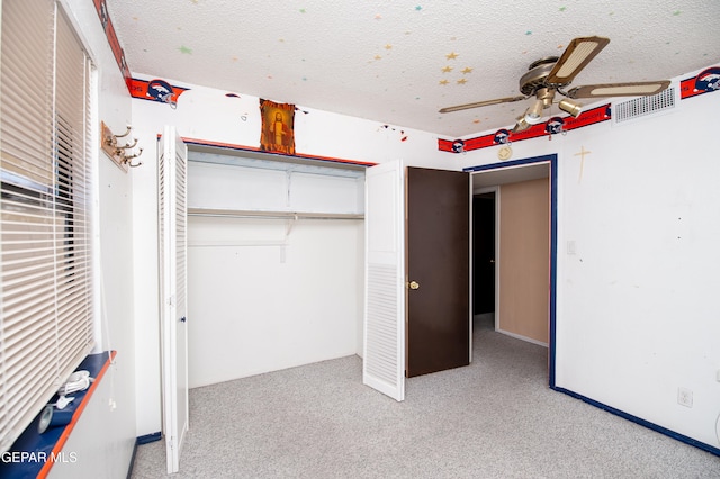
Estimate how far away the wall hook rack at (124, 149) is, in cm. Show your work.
Edges: (127, 126), (127, 169)
Physical size ~ 21.3 cm
Apparent size = 169 - 126 = 43 px
Focal length ~ 310 px
Depth = focal length * physical size / apparent size = 310 * 21.3 / 43 = 153.6 cm
